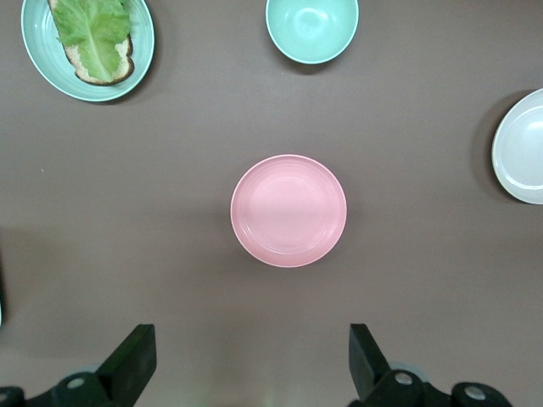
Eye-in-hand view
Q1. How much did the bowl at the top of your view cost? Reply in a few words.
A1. Can't tell from the photo.

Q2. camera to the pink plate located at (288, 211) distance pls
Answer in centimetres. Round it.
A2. Around 58 centimeters.

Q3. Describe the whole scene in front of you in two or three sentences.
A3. I'm looking down at a grey-brown surface with a pink plate near the centre, a white dish at the right edge and a mint-green bowl at the top. At the top left, a mint-green plate holds a slice of bread with a green lettuce leaf on it. Two dark gripper fingers reach in from the bottom of the view.

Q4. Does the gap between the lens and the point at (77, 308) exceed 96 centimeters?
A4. No.

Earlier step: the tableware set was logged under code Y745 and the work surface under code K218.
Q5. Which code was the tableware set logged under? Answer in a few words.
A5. Code Y745

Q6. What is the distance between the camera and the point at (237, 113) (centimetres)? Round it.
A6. Around 55 centimeters.

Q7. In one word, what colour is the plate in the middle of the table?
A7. Pink

